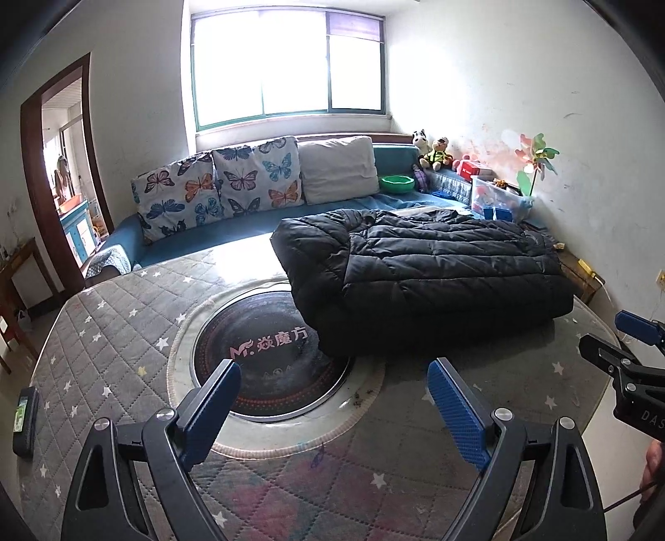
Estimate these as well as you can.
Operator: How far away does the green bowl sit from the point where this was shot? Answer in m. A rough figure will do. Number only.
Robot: 1.8
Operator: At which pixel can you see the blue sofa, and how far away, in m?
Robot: (199, 237), 1.3 m
